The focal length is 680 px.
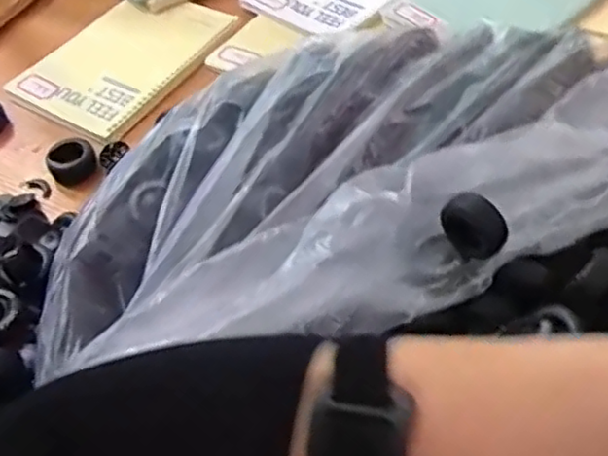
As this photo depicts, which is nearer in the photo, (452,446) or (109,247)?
(452,446)

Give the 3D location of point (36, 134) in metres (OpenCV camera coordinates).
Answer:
(-0.288, -0.101, 0.717)

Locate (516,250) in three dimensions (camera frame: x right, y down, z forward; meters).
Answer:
(0.155, 0.016, 0.500)

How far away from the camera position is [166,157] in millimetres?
546

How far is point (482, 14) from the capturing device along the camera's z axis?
2.500 feet

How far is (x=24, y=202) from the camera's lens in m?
0.66

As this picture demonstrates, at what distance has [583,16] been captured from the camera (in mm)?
756

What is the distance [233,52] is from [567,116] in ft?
1.28

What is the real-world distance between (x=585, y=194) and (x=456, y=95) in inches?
5.56

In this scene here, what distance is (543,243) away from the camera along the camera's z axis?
500 mm

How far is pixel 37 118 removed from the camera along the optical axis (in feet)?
2.38

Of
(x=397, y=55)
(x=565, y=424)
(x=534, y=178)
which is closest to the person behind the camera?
(x=565, y=424)

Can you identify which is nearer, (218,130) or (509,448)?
(509,448)

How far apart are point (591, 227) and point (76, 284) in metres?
0.38

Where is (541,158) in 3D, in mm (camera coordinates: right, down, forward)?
(172, -50, 493)

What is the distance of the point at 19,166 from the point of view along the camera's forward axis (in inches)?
27.05

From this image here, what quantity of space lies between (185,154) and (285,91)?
9.9 centimetres

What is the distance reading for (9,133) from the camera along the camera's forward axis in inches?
28.53

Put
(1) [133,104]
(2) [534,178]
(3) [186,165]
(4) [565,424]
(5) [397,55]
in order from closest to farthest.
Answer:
(4) [565,424]
(2) [534,178]
(3) [186,165]
(5) [397,55]
(1) [133,104]

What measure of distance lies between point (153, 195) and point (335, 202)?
19.4cm

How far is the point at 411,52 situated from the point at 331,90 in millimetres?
110

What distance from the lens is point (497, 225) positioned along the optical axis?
0.47 metres

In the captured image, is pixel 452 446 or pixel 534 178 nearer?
pixel 452 446
